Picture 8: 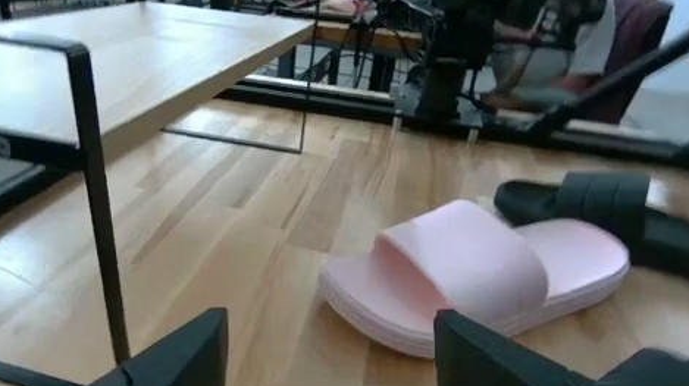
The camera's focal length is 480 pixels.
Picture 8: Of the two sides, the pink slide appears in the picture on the right.
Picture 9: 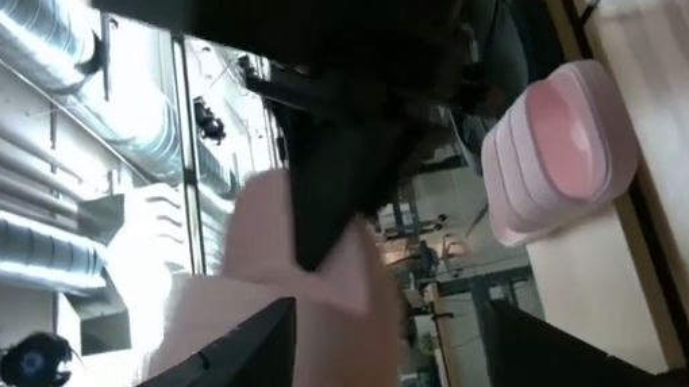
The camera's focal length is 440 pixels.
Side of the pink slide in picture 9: right.
